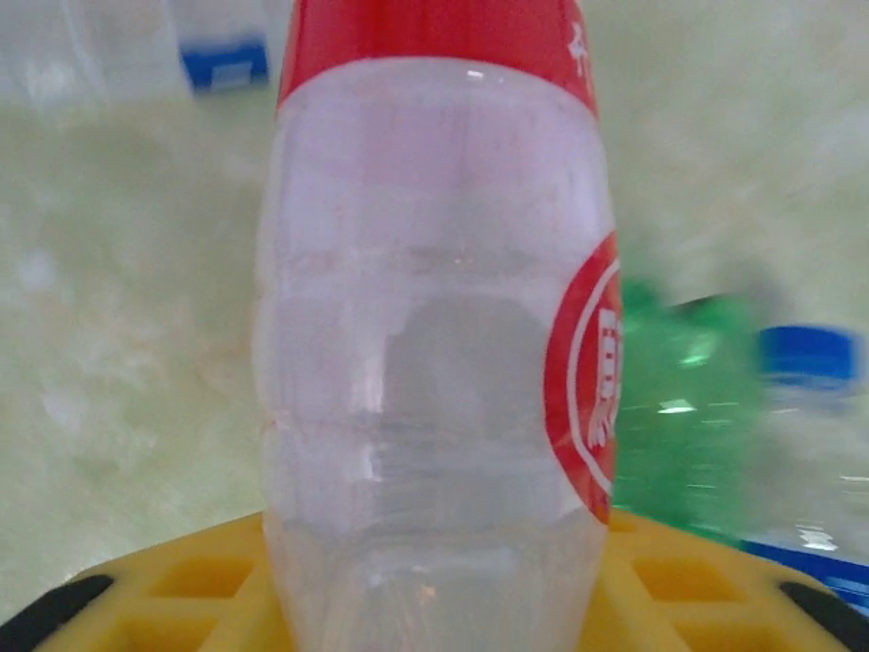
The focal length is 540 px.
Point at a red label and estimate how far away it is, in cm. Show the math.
Location: (584, 353)
Edges: (574, 488), (591, 255)
Size in the image = sqrt((591 - 574)^2 + (488 - 255)^2) = 234 px
Actual size ≈ 2.8 cm
Depth = focal length * actual size / size in the image = 540 * 2.8 / 234 = 6.5 cm
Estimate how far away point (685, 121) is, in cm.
21.2
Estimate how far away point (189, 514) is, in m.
0.157
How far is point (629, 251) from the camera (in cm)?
19.9
